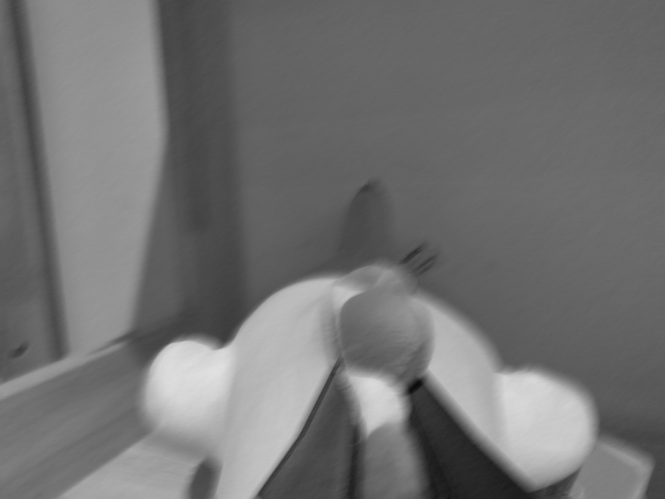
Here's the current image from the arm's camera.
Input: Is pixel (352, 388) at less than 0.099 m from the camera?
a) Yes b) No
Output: a)
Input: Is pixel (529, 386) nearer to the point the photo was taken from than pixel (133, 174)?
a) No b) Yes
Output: b)
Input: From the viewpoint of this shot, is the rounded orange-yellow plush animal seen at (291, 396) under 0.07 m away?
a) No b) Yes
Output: a)
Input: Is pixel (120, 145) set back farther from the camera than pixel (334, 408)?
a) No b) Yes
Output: b)
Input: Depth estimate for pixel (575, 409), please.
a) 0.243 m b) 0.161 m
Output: b)
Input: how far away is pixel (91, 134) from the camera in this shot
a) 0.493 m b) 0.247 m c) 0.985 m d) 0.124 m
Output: a)
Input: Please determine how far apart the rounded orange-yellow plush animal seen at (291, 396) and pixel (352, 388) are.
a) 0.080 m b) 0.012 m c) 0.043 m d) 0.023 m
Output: c)
